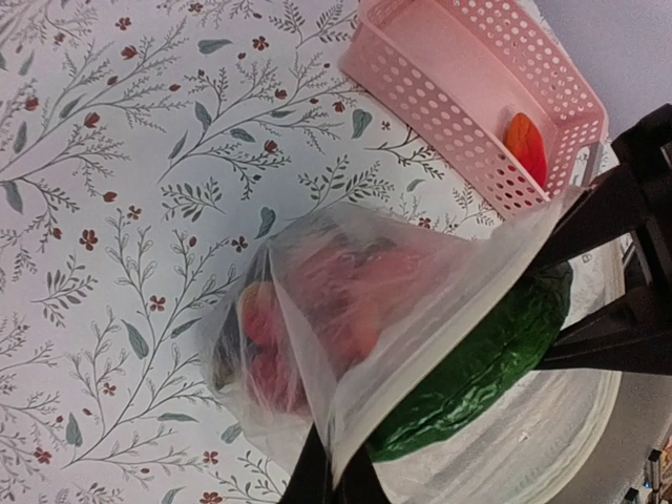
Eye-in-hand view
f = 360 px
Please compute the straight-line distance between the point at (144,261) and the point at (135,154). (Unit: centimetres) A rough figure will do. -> 9 centimetres
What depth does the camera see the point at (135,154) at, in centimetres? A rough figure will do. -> 26 centimetres
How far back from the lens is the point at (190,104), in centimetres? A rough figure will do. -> 28 centimetres
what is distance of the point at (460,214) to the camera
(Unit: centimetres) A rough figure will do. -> 35 centimetres
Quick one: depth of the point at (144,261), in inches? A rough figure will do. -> 10 inches
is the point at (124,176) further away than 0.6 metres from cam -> no
